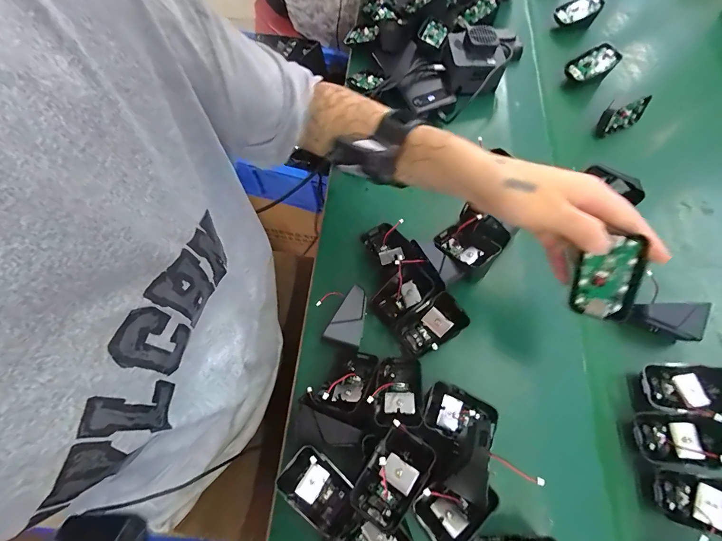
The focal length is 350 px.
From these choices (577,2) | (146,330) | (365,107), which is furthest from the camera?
(577,2)

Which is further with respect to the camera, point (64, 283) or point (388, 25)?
point (388, 25)

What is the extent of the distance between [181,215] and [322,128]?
16.9cm

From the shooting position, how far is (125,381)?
0.222 m

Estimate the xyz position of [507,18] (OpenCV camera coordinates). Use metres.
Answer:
(0.262, -0.451, 0.616)

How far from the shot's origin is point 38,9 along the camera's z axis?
0.547 ft

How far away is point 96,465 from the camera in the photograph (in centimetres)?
21.3

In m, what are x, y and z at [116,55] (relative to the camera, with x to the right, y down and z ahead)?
(-0.141, -0.124, 0.199)

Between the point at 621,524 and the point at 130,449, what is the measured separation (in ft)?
1.338

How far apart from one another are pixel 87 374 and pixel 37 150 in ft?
0.407

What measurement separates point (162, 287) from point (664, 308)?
456 mm

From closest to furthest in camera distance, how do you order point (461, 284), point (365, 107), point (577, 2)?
point (365, 107) → point (461, 284) → point (577, 2)

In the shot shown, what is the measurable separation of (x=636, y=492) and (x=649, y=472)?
2.2 cm

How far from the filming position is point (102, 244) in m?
0.193

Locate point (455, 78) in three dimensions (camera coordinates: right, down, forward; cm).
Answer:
(13.6, -27.6, 49.6)

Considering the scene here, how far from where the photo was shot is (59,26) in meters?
0.173

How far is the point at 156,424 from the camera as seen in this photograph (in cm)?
25.4

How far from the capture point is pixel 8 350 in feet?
0.543

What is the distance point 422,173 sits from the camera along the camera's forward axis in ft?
1.022

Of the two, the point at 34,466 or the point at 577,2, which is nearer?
the point at 34,466

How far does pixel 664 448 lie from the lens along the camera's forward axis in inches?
12.45

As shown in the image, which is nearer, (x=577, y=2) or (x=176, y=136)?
(x=176, y=136)

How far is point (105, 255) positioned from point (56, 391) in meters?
0.077
